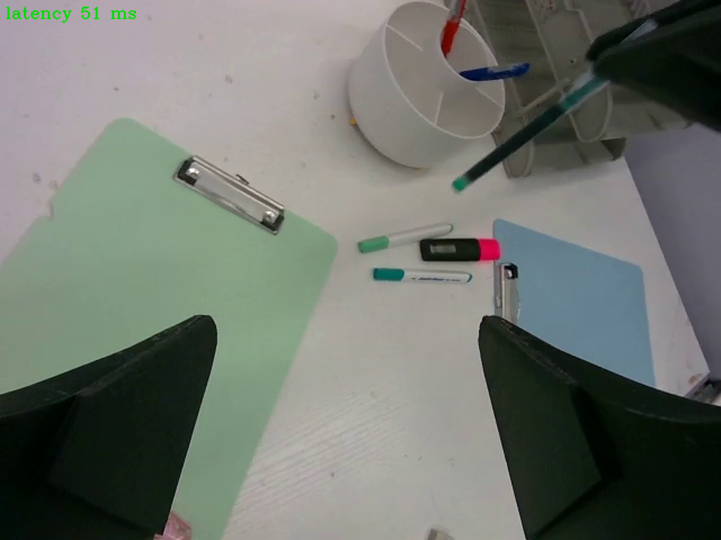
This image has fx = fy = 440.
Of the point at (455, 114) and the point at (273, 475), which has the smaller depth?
the point at (273, 475)

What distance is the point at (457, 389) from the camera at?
46.0 cm

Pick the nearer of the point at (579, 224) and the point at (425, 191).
the point at (425, 191)

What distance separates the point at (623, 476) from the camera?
6.8 cm

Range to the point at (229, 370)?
35.5 cm

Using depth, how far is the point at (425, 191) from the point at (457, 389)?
22.0 cm

